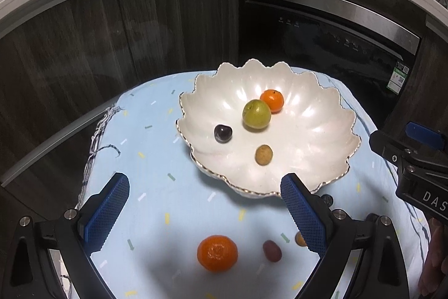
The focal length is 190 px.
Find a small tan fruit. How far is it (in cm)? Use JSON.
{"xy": [264, 154], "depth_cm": 25.4}
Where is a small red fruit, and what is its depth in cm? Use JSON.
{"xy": [271, 250], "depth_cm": 16.9}
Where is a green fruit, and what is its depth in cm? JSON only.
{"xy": [256, 114], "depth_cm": 28.7}
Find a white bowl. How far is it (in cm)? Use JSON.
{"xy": [327, 146], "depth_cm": 25.9}
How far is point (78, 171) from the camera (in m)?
0.518
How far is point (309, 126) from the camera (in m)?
0.307
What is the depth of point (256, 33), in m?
0.589
